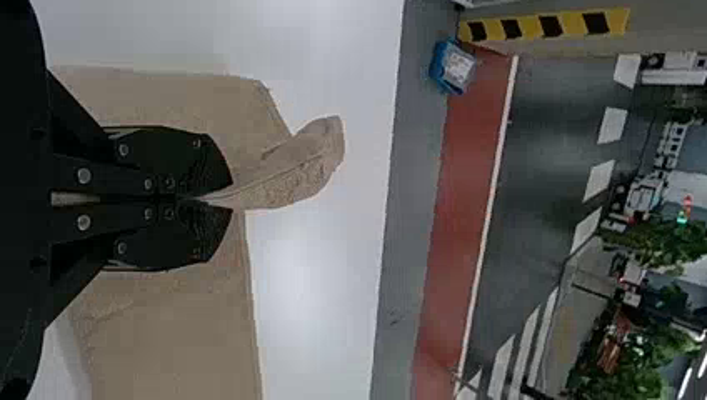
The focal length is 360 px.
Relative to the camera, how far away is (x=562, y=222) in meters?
5.05

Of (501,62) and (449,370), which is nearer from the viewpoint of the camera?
(501,62)

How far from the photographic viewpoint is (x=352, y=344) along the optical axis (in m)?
0.61

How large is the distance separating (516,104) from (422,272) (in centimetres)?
159.2

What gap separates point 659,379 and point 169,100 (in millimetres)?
12301

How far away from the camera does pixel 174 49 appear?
0.31m

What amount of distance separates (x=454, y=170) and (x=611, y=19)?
1220 mm

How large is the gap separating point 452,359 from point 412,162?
212.1 cm

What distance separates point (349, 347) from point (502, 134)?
105.92 inches

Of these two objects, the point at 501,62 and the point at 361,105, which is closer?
the point at 361,105

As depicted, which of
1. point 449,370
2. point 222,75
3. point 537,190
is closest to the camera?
point 222,75

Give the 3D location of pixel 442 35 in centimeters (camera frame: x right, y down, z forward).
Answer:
(51.1, -93.6, 206.4)

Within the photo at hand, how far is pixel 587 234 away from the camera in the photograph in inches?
261.15

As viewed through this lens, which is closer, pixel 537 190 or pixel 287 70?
pixel 287 70

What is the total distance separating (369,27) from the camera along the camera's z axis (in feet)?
1.54

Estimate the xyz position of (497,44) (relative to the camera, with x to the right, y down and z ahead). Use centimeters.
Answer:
(83.7, -89.8, 208.5)

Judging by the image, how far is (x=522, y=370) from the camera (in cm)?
529.7

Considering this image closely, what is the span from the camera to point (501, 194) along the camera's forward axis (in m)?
3.16

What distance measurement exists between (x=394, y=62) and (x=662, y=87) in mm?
11742

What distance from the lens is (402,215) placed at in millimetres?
2281

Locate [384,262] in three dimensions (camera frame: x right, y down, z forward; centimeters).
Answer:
(19.2, 40.1, 226.7)

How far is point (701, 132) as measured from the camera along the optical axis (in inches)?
392.78

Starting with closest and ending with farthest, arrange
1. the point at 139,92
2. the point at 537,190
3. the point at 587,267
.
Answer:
the point at 139,92 < the point at 537,190 < the point at 587,267
